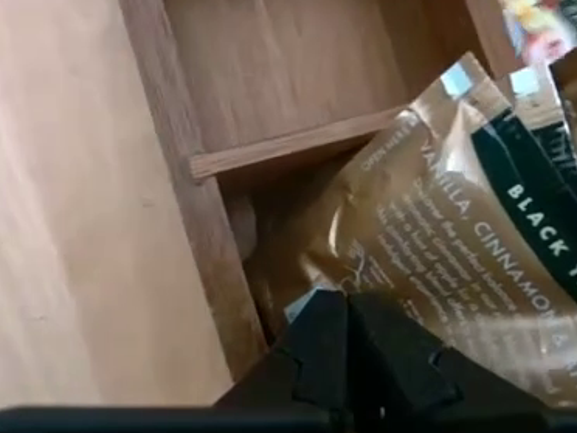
How far apart are point column 326, row 56 and point column 394, row 176 in real space, point to point? Roughly is fine.
=> 5 centimetres.
How far apart are point column 312, row 278 and point column 11, row 8 in real space, point to point? Roughly is fine.
=> 9 centimetres.
How far apart are point column 148, row 190 and point column 56, row 398 in real space, point to point? Roughly is fine.
=> 5 centimetres.
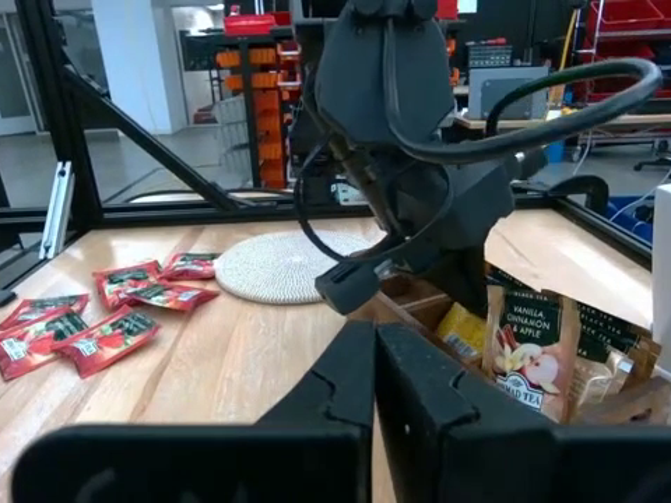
How far apart are point column 466, row 127 and point column 116, row 69 in real space, point to point? Roughly is fine.
=> 377 centimetres.
How far apart are point column 186, row 368 and point column 625, row 144 in real space, point to point? Roughly is fine.
=> 507 centimetres.
How far apart are point column 229, row 182 and point column 183, row 235 in real space, point to point? Roughly is fine.
=> 242 centimetres.
